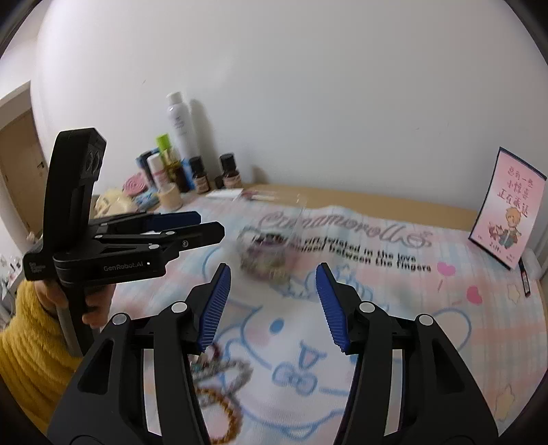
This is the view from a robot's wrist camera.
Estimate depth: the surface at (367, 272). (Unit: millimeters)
236 millimeters

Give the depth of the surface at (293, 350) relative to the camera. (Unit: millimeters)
171 millimeters

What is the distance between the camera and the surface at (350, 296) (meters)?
0.088 meters

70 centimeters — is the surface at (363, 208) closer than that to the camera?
yes

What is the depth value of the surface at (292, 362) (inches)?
6.3 inches

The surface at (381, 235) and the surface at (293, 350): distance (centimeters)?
20.2 centimeters

